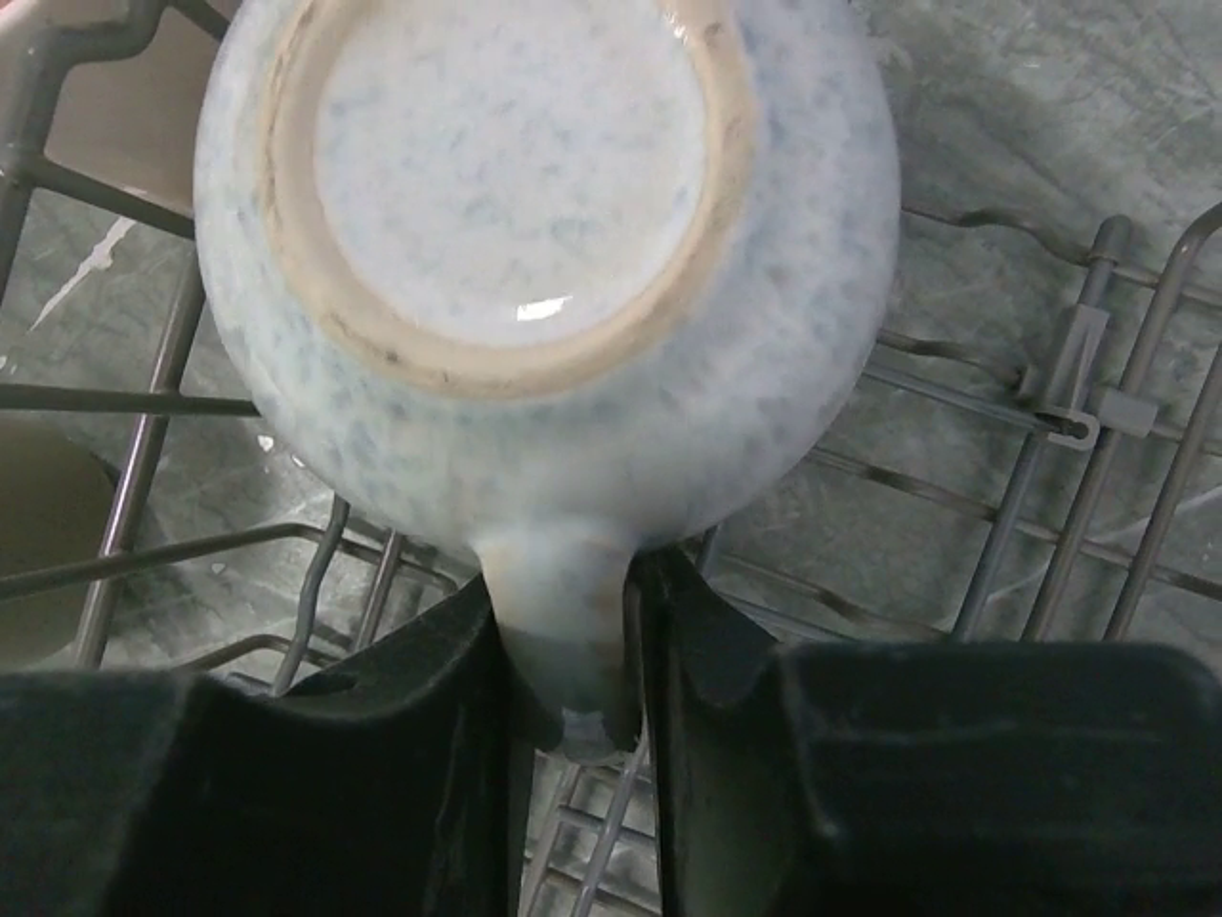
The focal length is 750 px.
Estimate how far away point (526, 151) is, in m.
0.082
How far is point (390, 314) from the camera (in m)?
0.084
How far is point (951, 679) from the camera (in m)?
0.035
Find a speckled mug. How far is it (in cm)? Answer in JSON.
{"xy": [548, 258], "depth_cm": 8.3}
